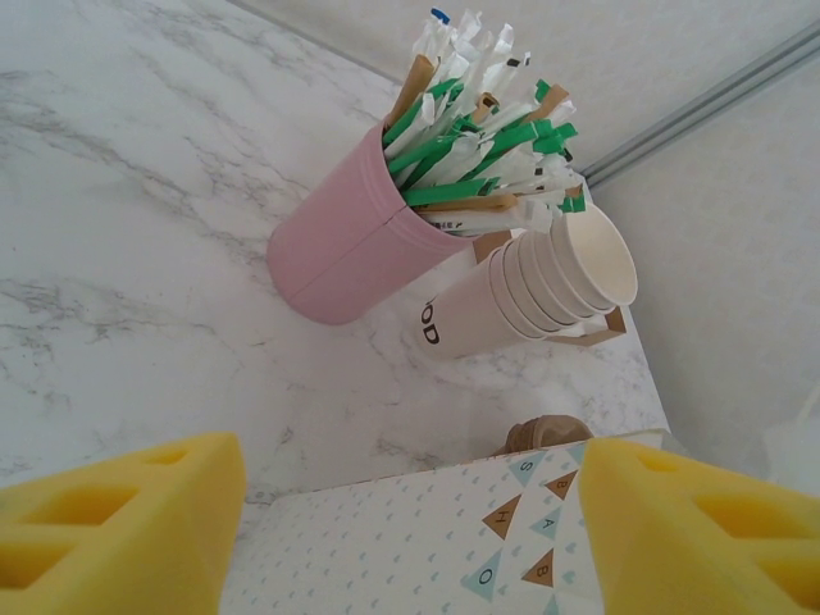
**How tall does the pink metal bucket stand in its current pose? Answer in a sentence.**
Its top is 14.9 cm up.

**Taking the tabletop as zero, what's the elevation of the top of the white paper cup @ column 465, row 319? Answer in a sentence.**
It reaches 9.9 cm.

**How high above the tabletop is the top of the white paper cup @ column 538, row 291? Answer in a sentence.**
Its top is 15.4 cm up.

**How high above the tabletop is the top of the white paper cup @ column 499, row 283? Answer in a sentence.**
It reaches 12.2 cm.

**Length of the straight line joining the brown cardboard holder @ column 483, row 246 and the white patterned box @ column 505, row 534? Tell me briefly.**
Roughly 45.8 cm.

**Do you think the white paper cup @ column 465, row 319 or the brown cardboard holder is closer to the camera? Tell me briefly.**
The white paper cup, I think.

